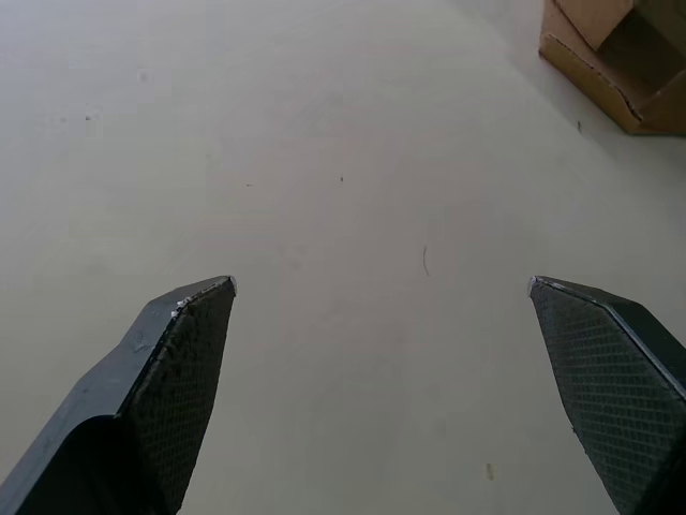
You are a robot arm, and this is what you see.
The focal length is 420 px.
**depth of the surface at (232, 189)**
14.5 centimetres.

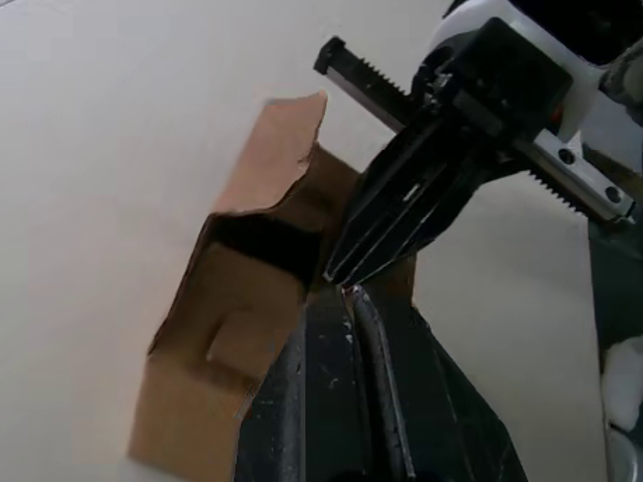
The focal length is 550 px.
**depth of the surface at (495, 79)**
15.9 centimetres.

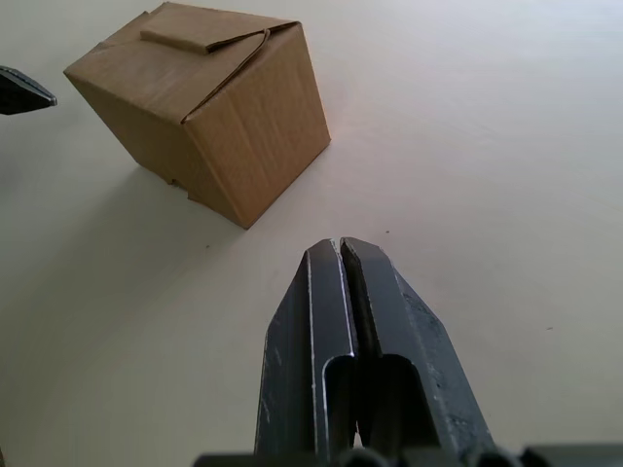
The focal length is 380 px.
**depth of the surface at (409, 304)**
6.7 centimetres.

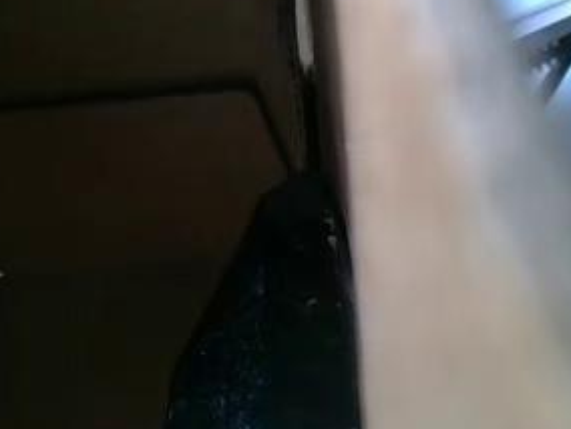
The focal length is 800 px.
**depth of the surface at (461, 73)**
5.4 centimetres.

